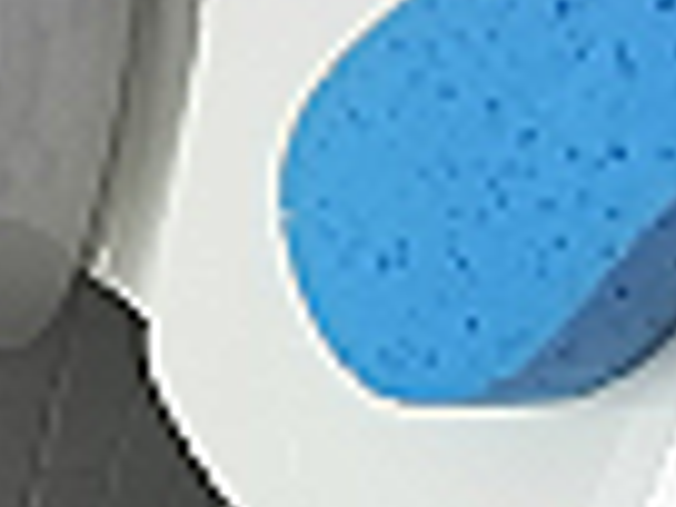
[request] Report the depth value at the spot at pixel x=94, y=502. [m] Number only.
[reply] 0.832
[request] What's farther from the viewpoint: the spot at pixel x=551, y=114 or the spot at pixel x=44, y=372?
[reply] spot at pixel x=44, y=372
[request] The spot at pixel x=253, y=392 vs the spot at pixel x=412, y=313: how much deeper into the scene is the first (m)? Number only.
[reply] 0.159
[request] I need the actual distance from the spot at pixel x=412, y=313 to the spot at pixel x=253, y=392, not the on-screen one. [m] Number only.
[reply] 0.176
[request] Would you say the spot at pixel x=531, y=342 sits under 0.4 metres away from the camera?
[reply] yep
